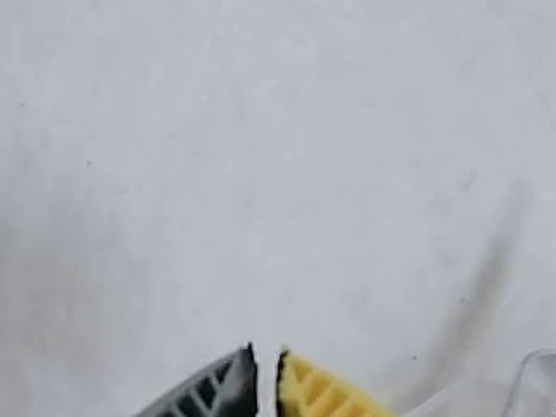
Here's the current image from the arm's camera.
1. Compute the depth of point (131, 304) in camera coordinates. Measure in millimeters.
Its depth is about 214 mm.
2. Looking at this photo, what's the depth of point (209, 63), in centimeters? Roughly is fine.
Its depth is about 25 cm.
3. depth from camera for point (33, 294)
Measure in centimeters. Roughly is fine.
Close to 21 cm.
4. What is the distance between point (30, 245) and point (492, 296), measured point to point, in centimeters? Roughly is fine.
About 13 cm, straight-line.
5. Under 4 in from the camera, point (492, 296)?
No
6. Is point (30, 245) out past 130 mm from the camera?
Yes
